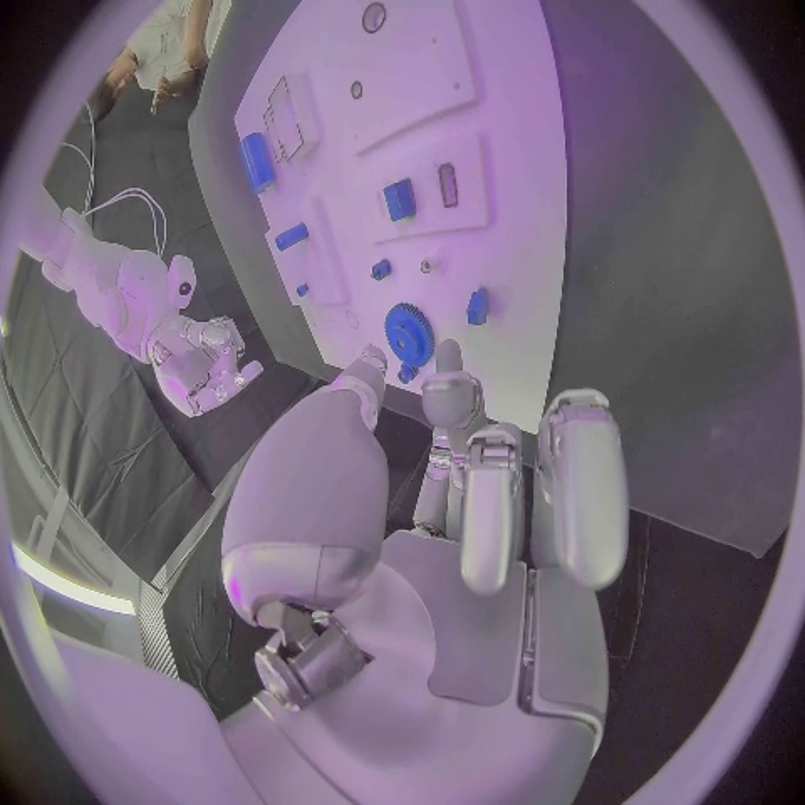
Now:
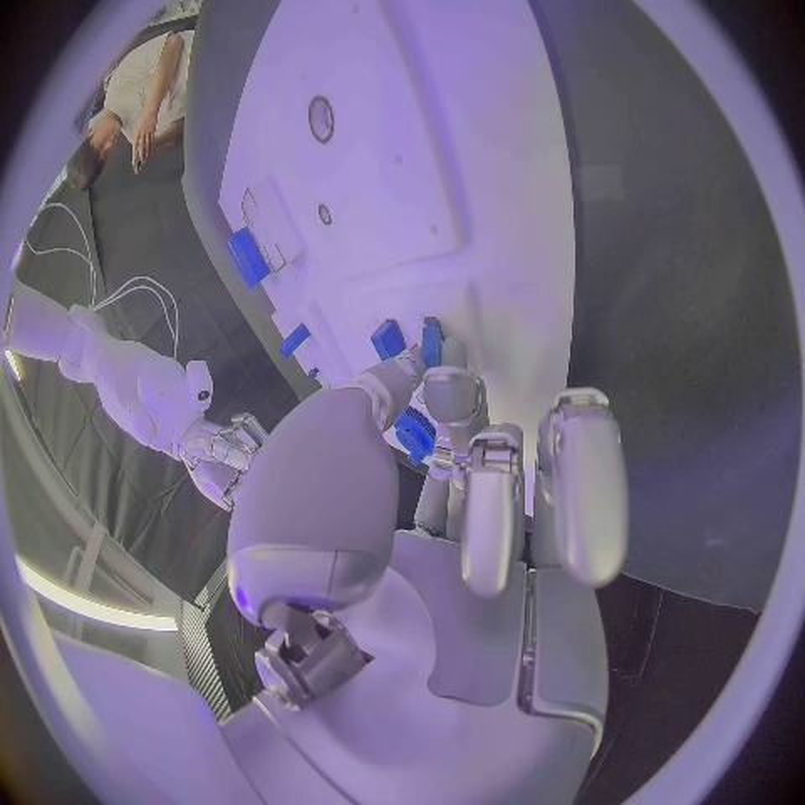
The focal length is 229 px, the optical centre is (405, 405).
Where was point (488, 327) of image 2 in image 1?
[496, 173]
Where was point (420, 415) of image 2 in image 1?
[417, 309]
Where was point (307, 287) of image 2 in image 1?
[315, 182]
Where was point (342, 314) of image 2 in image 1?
[349, 201]
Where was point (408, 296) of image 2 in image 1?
[424, 151]
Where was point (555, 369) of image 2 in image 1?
[557, 206]
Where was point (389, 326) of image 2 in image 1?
[403, 180]
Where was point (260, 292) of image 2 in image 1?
[256, 217]
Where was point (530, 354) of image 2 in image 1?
[534, 194]
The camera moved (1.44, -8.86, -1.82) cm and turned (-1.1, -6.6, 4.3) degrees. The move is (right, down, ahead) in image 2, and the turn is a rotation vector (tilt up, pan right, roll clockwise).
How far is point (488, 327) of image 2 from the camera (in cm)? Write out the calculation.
Match in image 1: (496, 173)
Lens distortion: too large to triangulate
Depth ≈ 11.8 cm
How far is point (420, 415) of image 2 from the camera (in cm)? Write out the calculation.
Match in image 1: (417, 309)
Lens distortion: too large to triangulate
Depth ≈ 23.0 cm
